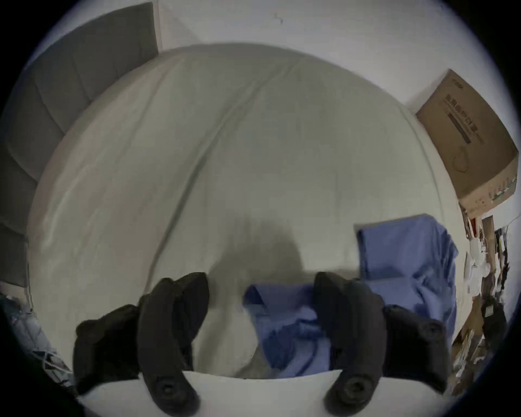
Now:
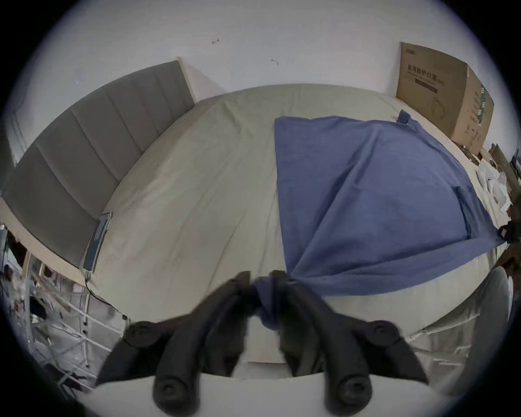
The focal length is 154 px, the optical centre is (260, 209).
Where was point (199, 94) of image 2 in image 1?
[168, 42]
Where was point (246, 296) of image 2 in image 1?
on the gripper
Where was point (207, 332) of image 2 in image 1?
on the gripper
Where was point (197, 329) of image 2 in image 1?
on the gripper
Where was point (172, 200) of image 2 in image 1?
[52, 272]
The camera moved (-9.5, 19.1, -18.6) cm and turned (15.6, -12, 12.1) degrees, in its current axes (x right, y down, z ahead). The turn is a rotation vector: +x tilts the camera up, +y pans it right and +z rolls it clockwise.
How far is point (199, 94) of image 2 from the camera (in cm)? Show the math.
Same point in image 1: (168, 42)
Lens distortion: too large to triangulate
Depth ≈ 82.8 cm
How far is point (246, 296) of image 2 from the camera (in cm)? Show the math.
Same point in image 1: it moves with the camera, so can't triangulate
Depth ≈ 8.2 cm
